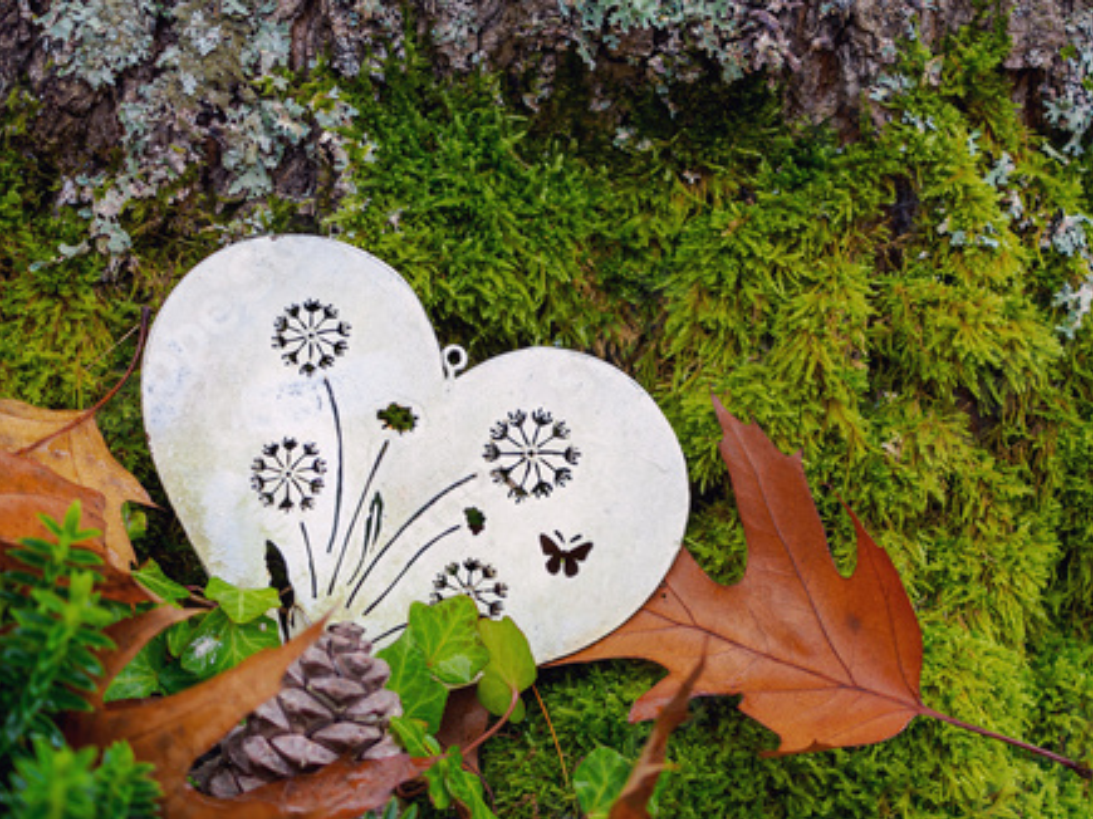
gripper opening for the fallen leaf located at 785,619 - 8.2 cm
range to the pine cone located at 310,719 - 22.3 cm
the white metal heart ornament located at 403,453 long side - 13.1 cm
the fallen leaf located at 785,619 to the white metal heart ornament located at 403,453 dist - 9.6 cm
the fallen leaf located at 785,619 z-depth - 25.1 cm
